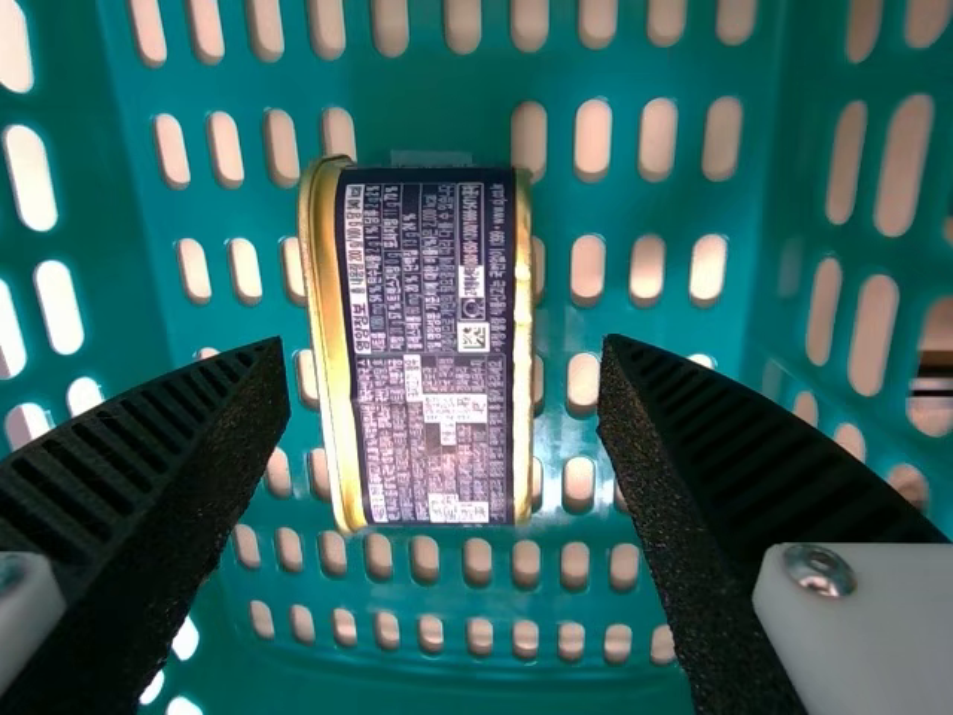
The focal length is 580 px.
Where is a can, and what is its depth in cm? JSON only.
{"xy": [419, 253], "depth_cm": 12.8}
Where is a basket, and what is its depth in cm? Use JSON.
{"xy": [739, 160], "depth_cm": 16.5}
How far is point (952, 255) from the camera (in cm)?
10.6
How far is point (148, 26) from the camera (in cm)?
16.4
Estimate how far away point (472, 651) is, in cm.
23.6
